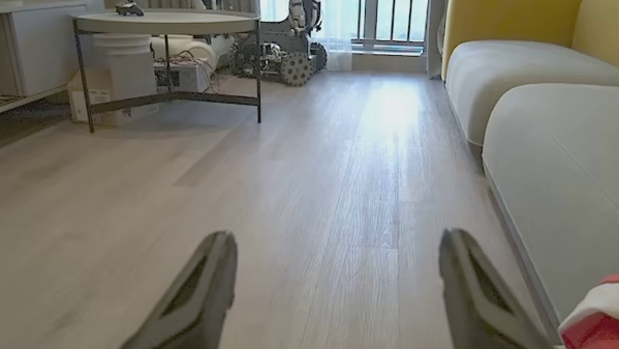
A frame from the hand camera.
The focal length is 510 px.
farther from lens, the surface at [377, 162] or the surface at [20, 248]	the surface at [377, 162]
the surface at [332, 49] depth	3.8 m
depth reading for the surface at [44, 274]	1.2 m
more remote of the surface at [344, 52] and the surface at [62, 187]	the surface at [344, 52]
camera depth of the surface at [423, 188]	1.7 m
